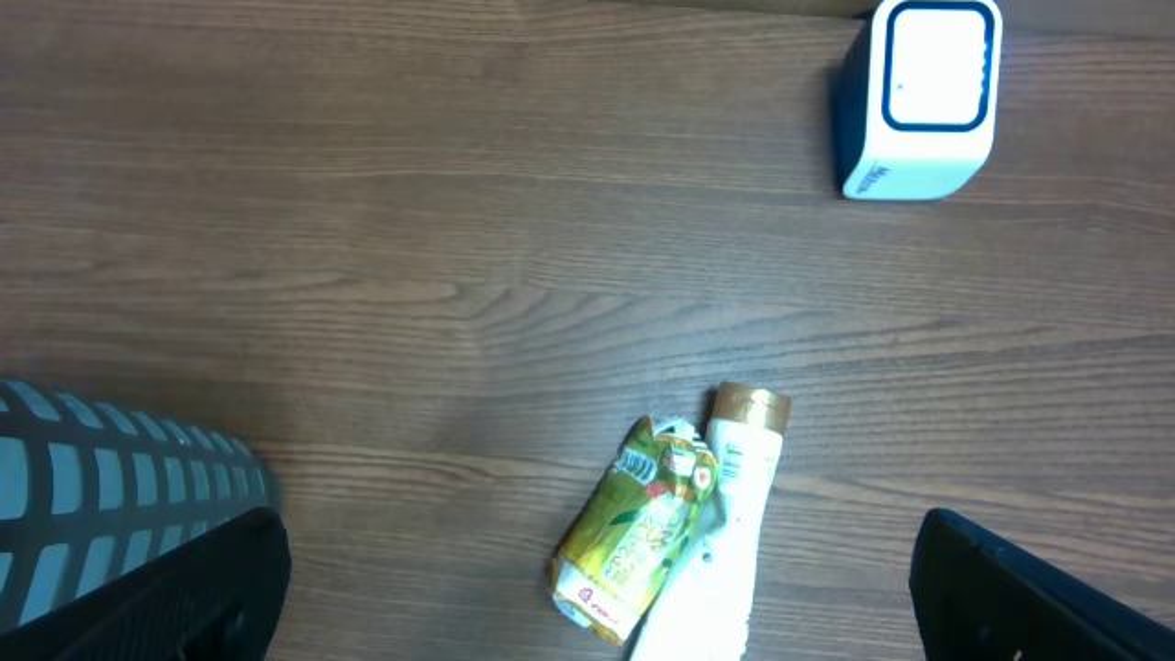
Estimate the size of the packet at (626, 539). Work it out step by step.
Actual size ≈ 13.6 cm
Edge pixels: (577, 621), (693, 430)
Size in pixels = √((693 − 577)² + (621 − 430)²) = 223 px
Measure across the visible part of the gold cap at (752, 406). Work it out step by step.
Actual size ≈ 4.7 cm
Edge pixels: (717, 398), (788, 415)
Size in pixels = √((788 − 717)² + (415 − 398)²) = 73 px
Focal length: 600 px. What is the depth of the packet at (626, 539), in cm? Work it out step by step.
Distance = focal length × actual size / size in pixels = 600 × 13.6 / 223 = 36.6 cm
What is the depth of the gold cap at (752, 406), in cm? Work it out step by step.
Distance = focal length × actual size / size in pixels = 600 × 4.7 / 73 = 38.6 cm
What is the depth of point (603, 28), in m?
0.488
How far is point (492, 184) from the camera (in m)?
0.458
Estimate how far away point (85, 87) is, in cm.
47.1
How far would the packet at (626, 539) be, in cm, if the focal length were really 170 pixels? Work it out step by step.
Distance = focal length × actual size / size in pixels = 170 × 13.6 / 223 = 10.4 cm
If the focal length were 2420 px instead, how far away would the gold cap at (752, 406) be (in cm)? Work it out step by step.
Distance = focal length × actual size / size in pixels = 2420 × 4.7 / 73 = 155.8 cm
